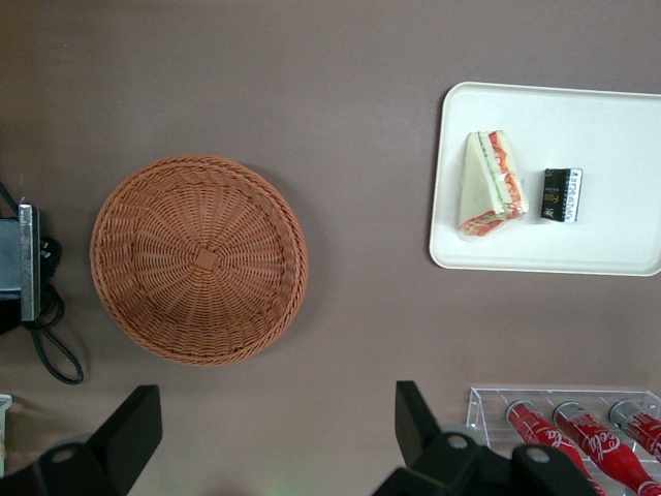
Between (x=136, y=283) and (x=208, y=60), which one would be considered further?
(x=136, y=283)

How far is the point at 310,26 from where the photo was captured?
0.54 meters

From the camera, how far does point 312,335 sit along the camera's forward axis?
628 millimetres

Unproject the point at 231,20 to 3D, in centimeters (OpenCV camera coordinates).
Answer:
(-13.6, -31.2, 53.3)

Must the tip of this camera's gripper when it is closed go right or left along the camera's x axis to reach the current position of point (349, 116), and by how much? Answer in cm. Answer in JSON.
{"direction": "right", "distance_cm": 3.5}

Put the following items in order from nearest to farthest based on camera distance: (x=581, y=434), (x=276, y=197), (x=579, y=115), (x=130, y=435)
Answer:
(x=130, y=435) < (x=276, y=197) < (x=579, y=115) < (x=581, y=434)

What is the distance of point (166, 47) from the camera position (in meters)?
0.54

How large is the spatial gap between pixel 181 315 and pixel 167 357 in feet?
0.21

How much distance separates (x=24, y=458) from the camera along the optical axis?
0.65 metres

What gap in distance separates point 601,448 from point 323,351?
428 millimetres

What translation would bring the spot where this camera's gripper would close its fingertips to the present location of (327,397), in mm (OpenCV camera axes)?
(3, 182, 488)

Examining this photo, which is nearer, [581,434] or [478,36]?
[478,36]

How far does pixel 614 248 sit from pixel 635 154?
0.14m

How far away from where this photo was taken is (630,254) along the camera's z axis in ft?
2.03

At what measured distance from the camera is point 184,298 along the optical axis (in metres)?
0.59

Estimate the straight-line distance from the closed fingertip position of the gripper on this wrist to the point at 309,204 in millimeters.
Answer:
441

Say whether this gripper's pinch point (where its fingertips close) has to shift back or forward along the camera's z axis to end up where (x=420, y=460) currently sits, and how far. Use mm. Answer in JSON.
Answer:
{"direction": "back", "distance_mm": 68}

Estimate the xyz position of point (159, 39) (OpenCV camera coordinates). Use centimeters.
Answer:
(-23.4, -28.7, 53.5)

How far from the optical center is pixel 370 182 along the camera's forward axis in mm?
583

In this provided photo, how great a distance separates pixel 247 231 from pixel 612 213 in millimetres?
550

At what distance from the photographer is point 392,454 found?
677mm

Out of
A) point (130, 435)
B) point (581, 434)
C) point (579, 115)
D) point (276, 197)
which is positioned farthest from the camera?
point (581, 434)

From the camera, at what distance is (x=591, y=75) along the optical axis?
56.3cm

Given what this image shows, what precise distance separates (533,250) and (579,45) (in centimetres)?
29.3

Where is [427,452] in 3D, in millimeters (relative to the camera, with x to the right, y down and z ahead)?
(24, 50, 101)

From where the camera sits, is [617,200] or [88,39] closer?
[88,39]

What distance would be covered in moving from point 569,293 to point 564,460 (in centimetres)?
62.1
